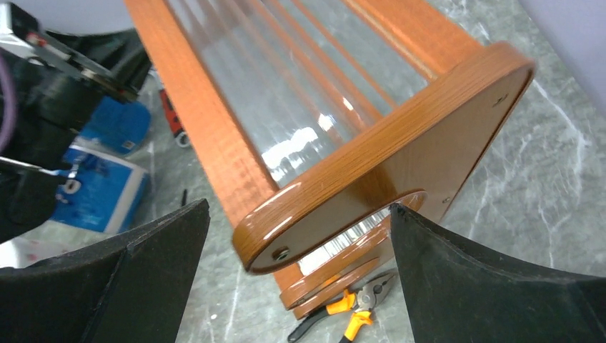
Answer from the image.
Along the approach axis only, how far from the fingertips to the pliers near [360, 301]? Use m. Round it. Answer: Approx. 0.03 meters.
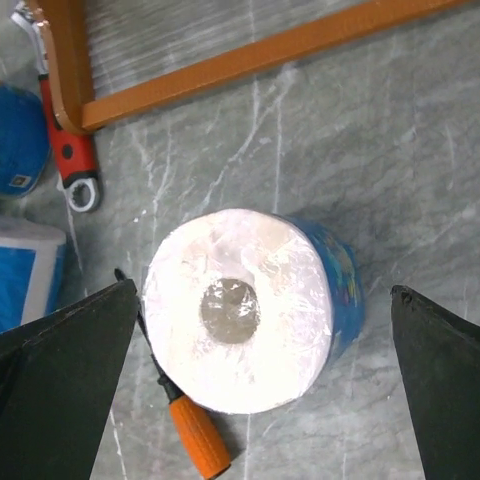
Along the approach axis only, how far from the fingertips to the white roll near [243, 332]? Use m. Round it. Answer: Approx. 0.03 meters.
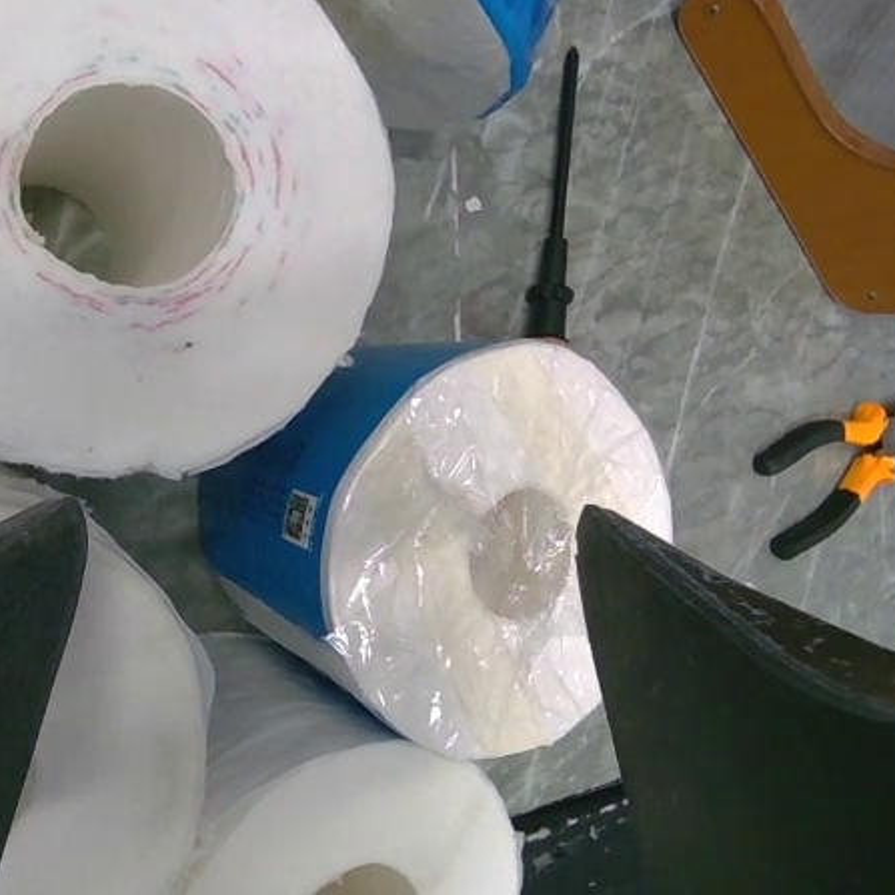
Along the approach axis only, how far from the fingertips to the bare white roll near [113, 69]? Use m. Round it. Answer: Approx. 0.07 meters.
